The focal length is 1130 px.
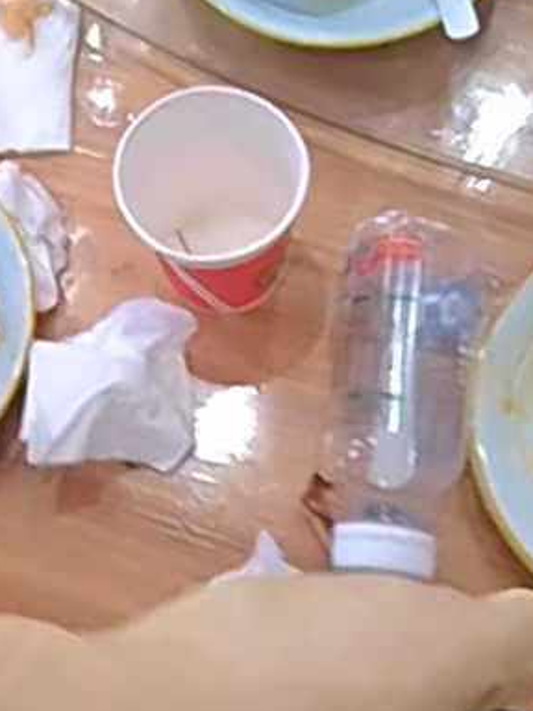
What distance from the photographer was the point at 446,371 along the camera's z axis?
0.50 metres

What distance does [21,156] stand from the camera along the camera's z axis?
0.54 meters

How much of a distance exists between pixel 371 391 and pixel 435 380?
0.06 metres

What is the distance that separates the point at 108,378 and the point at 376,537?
0.13 m

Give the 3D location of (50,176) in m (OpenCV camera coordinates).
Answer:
(-0.105, -0.087, 0.542)

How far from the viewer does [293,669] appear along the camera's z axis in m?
0.33

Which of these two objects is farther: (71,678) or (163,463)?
(163,463)

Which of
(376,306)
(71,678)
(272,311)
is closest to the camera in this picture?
(71,678)

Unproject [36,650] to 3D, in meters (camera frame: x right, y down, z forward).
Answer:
(-0.065, 0.082, 0.327)

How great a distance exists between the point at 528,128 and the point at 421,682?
308 mm

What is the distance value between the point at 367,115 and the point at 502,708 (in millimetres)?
302

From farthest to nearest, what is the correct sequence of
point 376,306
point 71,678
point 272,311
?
point 272,311
point 376,306
point 71,678

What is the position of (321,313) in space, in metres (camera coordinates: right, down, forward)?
(0.025, -0.020, 0.522)

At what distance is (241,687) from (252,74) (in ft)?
1.04

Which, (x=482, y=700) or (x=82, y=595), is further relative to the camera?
(x=82, y=595)

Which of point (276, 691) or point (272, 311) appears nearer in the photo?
point (276, 691)

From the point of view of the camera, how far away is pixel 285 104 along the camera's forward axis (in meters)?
0.54

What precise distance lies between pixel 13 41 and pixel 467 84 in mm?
230

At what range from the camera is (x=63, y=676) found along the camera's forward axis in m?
0.32

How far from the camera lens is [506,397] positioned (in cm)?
48.8

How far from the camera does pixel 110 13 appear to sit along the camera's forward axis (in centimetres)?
57.4

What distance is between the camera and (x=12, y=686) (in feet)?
1.05

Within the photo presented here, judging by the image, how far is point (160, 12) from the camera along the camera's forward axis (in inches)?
22.57
